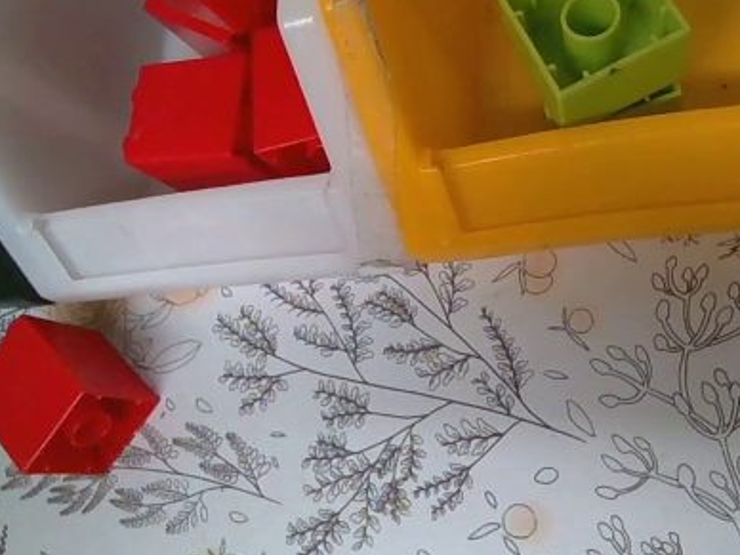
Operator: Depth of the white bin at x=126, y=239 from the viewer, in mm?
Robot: 216mm
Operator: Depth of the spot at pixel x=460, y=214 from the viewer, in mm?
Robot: 172mm
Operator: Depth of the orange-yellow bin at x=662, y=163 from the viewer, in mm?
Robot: 152mm
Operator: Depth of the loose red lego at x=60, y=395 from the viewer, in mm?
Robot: 225mm
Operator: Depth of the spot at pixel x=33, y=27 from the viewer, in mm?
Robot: 232mm
